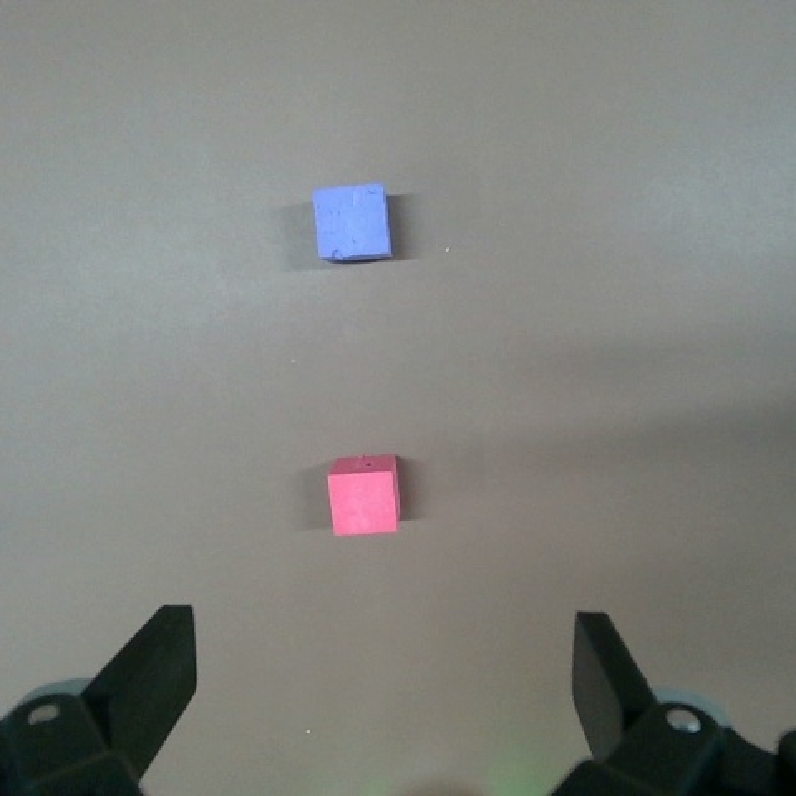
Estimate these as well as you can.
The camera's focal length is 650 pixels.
[INFO] the purple-blue cube at (350,224) grasp width: 6.8 centimeters
[INFO] the pinkish-red cube at (364,498) distance from lens: 59.2 centimeters
[INFO] the purple-blue cube at (350,224) distance from viewpoint: 55.1 centimeters
